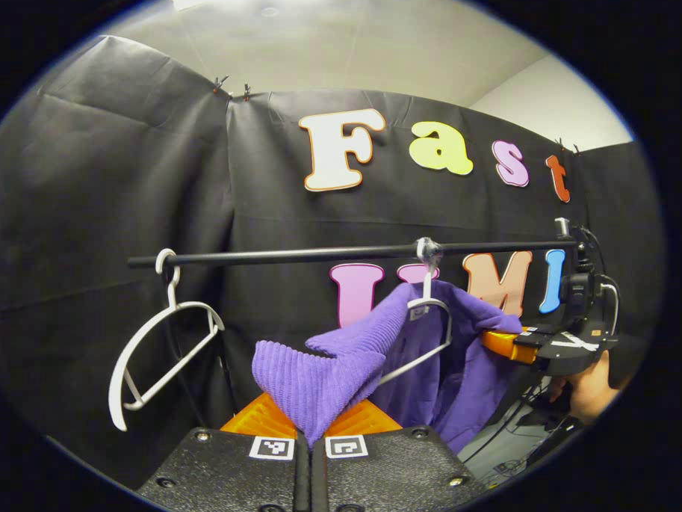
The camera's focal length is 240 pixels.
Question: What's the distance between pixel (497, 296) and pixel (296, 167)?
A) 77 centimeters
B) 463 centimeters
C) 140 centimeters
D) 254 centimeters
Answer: A)

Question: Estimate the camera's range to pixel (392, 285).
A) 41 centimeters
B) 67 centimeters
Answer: B)

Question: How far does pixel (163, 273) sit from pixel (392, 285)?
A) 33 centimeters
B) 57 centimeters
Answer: B)

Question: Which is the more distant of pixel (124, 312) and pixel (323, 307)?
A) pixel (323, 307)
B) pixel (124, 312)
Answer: A)

